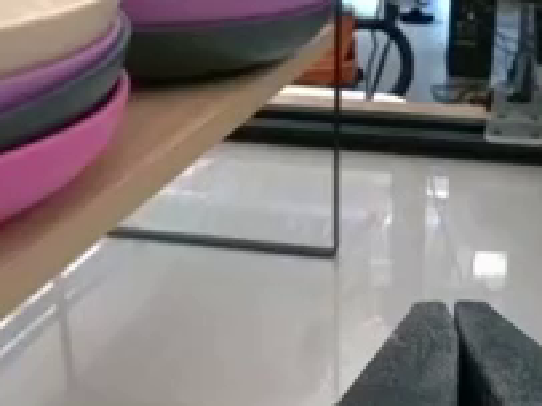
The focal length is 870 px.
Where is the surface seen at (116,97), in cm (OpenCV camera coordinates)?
(-4.5, -3.1, 26.1)

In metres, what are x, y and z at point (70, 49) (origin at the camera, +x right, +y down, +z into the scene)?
(-0.051, -0.040, 0.231)

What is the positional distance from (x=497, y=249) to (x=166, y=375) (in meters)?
0.237

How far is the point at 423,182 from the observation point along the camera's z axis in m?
0.677

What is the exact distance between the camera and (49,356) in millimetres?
467

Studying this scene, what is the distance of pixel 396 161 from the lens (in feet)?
2.381

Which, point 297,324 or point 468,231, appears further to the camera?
point 468,231

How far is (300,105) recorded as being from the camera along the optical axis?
0.829m

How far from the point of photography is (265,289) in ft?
1.721

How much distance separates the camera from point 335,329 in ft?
1.566

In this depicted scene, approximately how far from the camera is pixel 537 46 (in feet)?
2.285

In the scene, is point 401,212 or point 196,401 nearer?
point 196,401

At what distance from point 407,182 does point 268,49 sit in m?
0.334

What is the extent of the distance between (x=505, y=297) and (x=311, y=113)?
13.72 inches

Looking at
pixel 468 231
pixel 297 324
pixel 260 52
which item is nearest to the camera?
pixel 260 52

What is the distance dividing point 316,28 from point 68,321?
0.224 metres

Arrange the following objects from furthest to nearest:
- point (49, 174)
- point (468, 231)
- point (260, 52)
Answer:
point (468, 231)
point (260, 52)
point (49, 174)

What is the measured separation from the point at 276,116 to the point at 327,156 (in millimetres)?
79

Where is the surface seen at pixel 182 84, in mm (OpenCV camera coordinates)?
(-36, -50, 369)

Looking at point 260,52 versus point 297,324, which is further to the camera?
point 297,324

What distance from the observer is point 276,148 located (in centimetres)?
76.5

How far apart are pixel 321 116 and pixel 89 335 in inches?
14.76

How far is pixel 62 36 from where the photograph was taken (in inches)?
8.86
